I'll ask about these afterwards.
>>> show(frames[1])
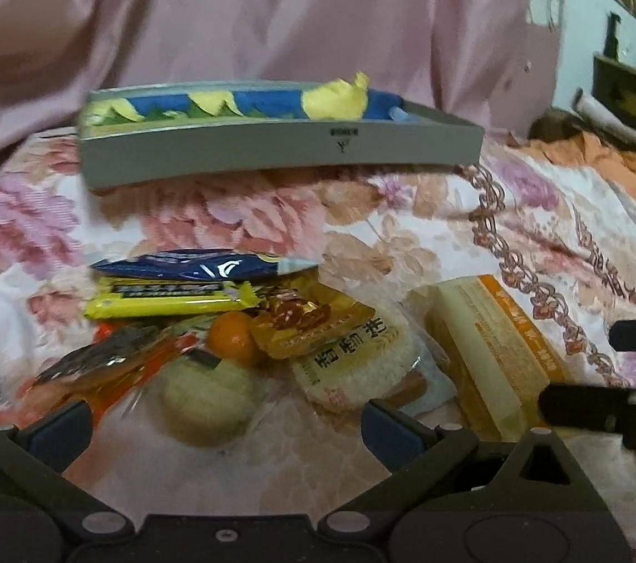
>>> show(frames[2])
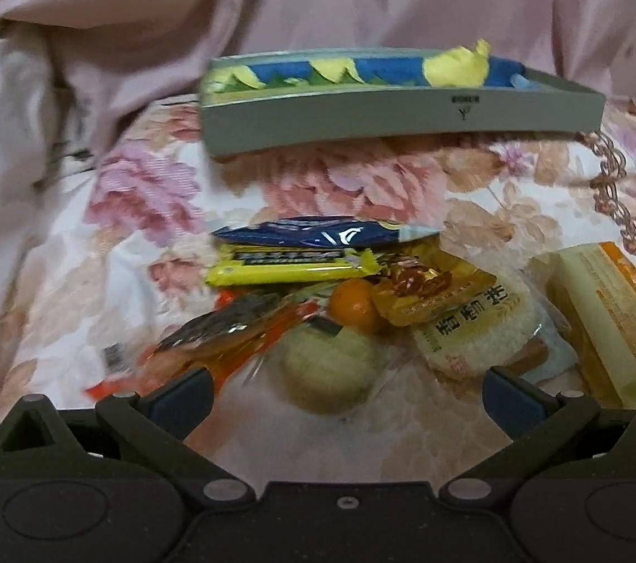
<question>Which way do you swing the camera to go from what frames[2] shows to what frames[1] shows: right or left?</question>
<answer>right</answer>
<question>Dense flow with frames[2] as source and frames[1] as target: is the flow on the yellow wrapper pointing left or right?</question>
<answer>left</answer>
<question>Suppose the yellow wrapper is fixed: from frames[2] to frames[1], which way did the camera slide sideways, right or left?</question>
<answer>right</answer>
